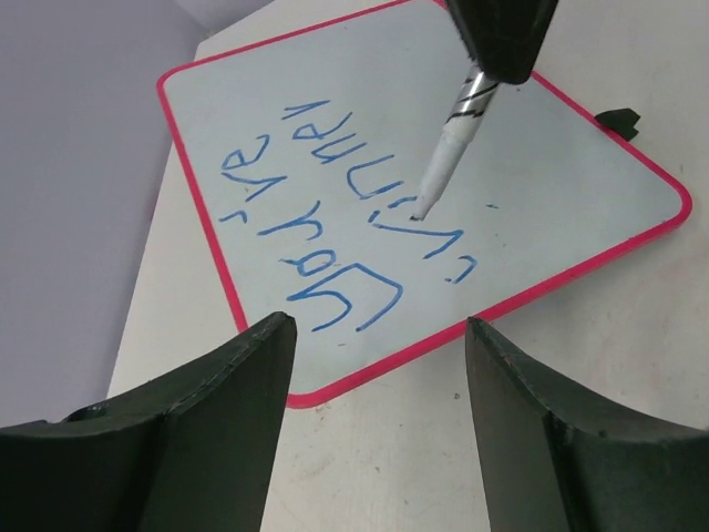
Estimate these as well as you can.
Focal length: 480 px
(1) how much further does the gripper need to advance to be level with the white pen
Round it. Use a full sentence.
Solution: The approach-axis offset between the TCP and the white pen is 0.05 metres.
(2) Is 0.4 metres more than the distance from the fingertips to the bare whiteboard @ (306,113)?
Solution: yes
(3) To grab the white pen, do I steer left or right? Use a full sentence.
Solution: With the gripper as reference, the white pen sits to the right.
